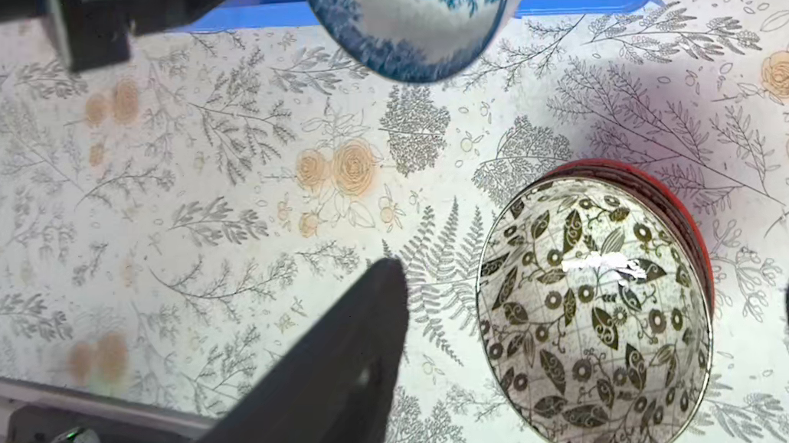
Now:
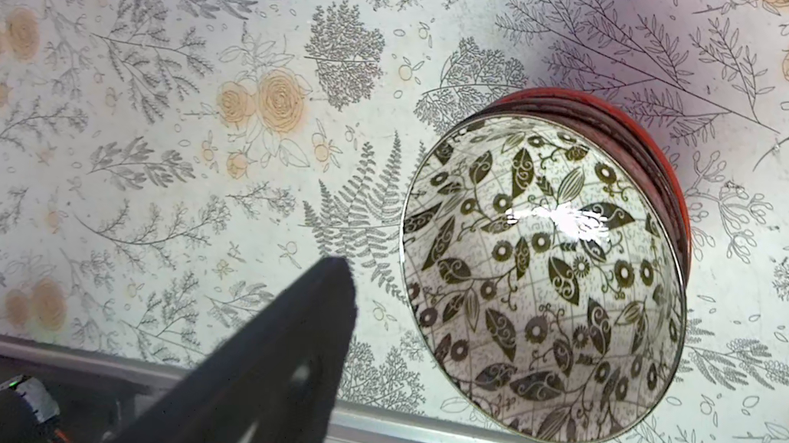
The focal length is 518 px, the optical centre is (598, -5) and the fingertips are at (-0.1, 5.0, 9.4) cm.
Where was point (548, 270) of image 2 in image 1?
[592, 318]
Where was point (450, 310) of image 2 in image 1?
[513, 347]
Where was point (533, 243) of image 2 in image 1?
[579, 294]
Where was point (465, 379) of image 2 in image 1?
[525, 407]
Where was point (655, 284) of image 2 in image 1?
[684, 328]
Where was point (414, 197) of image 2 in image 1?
[491, 245]
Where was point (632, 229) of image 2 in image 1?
[664, 281]
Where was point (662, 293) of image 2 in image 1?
[691, 334]
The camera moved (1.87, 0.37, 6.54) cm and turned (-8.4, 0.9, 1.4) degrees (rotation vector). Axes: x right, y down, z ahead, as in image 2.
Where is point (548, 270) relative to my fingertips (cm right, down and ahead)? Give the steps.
Same point in image 1: (592, 318)
Lens distortion: small, but non-square pixels can throw off triangulation
Estimated depth ~ 23.9 cm
Right of the camera ~ -2.3 cm
Down from the camera ~ 11.9 cm
From the fingertips = (right, down, depth) - fingertips = (-2.3, 11.9, 23.9) - (-0.1, 5.0, 9.4) = (-2.2, 6.9, 14.5) cm
Between the fingers? no
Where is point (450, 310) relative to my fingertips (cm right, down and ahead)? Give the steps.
Same point in image 1: (513, 347)
Lens distortion: small
Without the rotation = (513, 347) rotated by (8.4, -0.9, -1.4) degrees = (519, 248)
Parallax in x = 519 - 450 = 69 px
Pixels from centre = 519 - 598 = -79 px
Depth = (focal length * move right - pixels from centre * move ahead) / parallax = (518 * 1.87 - (-79) * 6.54) / 69 = (968.66 - (-516.66)) / 69 = 1485.32 / 69 = 21.5 cm
Right of the camera ~ -6.2 cm
Down from the camera ~ 12.2 cm
From the fingertips = (right, down, depth) - fingertips = (-6.2, 12.2, 21.5) - (-0.1, 5.0, 9.4) = (-6.1, 7.2, 12.1) cm
Between the fingers? no
